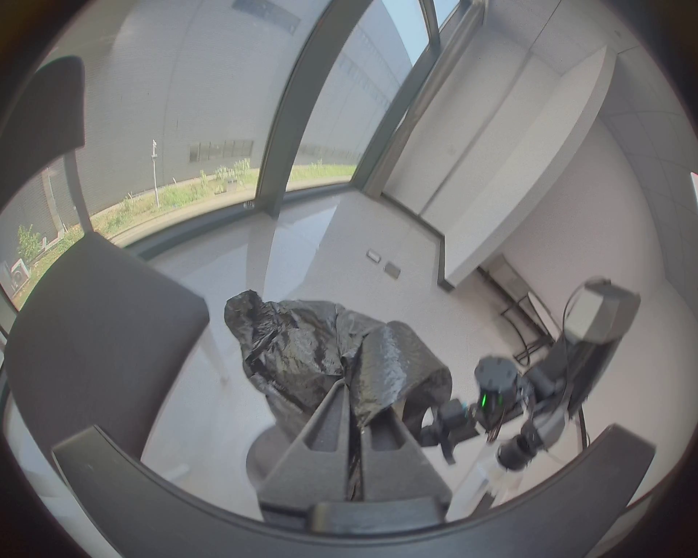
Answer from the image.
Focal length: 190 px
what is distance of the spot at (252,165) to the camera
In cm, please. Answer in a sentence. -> The distance from the camera to the spot at (252,165) is 91 cm.
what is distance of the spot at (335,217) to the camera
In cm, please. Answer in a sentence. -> The distance from the camera to the spot at (335,217) is 151 cm.
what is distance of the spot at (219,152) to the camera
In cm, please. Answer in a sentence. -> The distance from the camera to the spot at (219,152) is 67 cm.
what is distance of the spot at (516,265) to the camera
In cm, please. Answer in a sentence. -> The distance from the camera to the spot at (516,265) is 195 cm.
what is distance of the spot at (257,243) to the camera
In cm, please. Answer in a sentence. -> The distance from the camera to the spot at (257,243) is 95 cm.
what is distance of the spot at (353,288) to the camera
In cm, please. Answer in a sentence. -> The distance from the camera to the spot at (353,288) is 105 cm.
